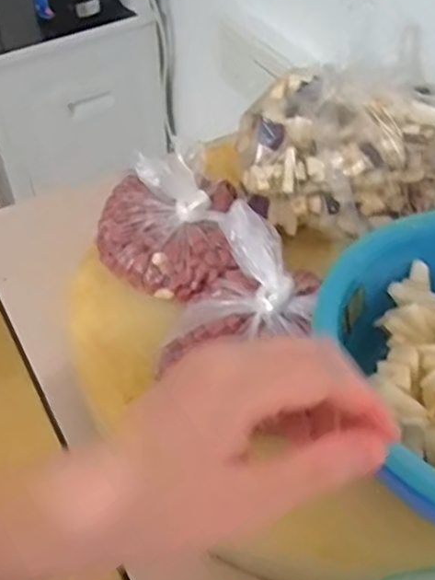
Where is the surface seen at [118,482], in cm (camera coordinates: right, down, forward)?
(-3.7, 7.1, 23.7)

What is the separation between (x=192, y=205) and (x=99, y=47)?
67.7 cm

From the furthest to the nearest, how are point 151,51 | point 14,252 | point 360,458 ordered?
point 151,51 > point 14,252 > point 360,458

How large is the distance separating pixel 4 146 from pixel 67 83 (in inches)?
6.28

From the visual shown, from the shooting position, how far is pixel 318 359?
240 millimetres

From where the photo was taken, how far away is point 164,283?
0.480 meters

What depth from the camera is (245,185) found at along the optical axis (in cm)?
51.4

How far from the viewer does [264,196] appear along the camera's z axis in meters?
0.518

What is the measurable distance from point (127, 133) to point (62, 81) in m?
0.200

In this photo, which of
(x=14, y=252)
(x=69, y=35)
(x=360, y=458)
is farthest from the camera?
(x=69, y=35)

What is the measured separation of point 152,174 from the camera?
1.575ft

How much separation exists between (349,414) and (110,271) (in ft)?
0.959

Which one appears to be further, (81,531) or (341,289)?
(341,289)

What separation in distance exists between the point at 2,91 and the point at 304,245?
2.277 ft

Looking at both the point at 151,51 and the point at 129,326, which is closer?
the point at 129,326

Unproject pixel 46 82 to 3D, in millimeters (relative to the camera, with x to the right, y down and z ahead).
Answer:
(-281, -341, 1042)

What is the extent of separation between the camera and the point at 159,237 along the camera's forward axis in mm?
490

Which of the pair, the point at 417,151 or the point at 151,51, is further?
the point at 151,51

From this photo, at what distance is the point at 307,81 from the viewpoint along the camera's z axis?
0.505 metres

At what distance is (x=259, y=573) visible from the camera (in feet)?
1.293

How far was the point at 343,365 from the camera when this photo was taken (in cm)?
24.5

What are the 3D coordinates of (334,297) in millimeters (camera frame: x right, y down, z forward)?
(71, 5, 399)

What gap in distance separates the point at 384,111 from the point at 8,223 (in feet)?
1.170
